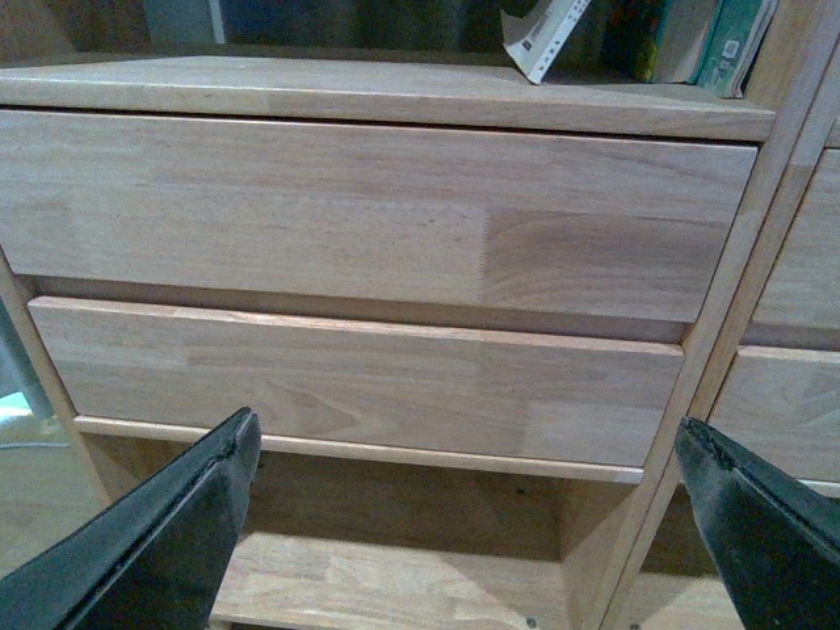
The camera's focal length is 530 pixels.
Does reaching the teal book located at 714,33 mean moving the hand left or right? Answer: Right.
Along the gripper's forward direction, how far do the fingertips have left to the teal book located at 714,33? Answer: About 357 millimeters.
